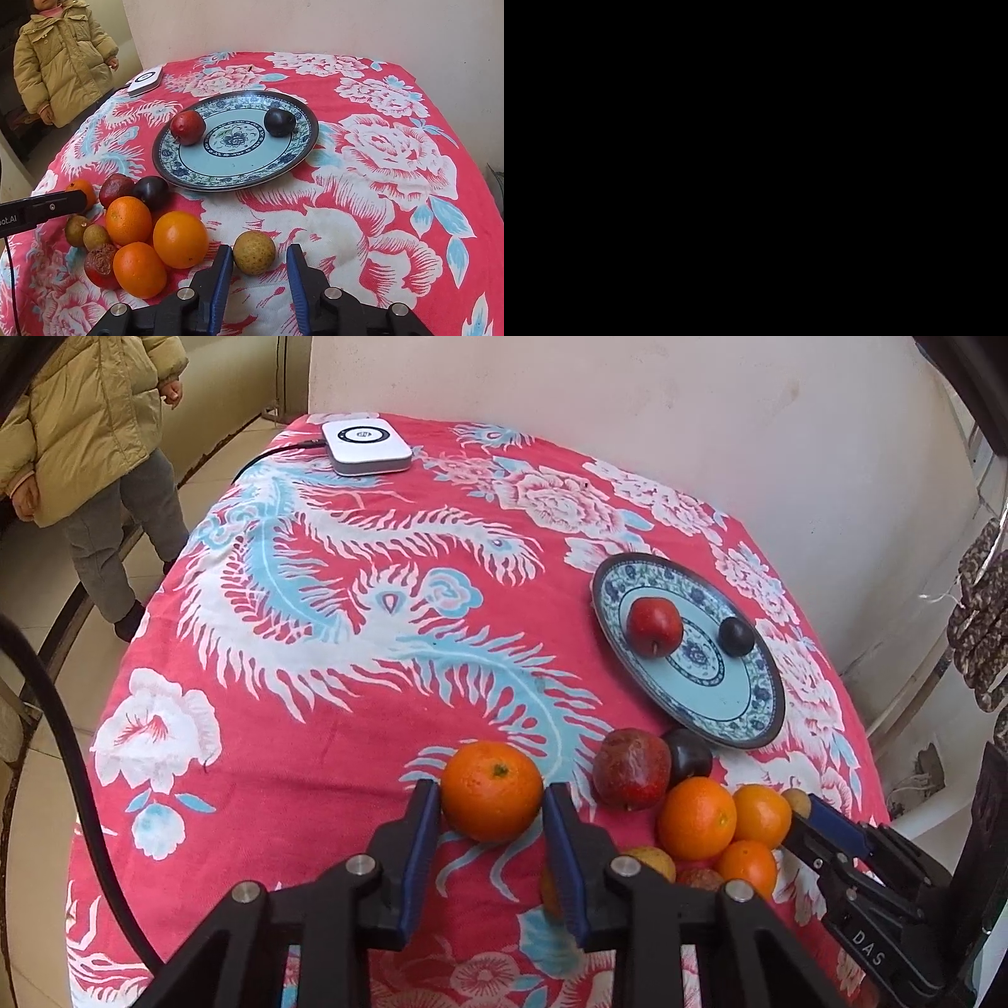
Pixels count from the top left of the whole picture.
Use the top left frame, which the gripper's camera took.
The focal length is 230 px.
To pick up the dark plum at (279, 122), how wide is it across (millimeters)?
roughly 28 millimeters

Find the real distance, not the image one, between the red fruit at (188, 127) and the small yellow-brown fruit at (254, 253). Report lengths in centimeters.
roughly 12.5 centimeters

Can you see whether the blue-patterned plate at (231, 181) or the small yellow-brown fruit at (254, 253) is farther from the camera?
the blue-patterned plate

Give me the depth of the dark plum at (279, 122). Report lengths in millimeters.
roughly 181 millimeters

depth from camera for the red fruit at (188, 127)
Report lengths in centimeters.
roughly 18.1 centimeters

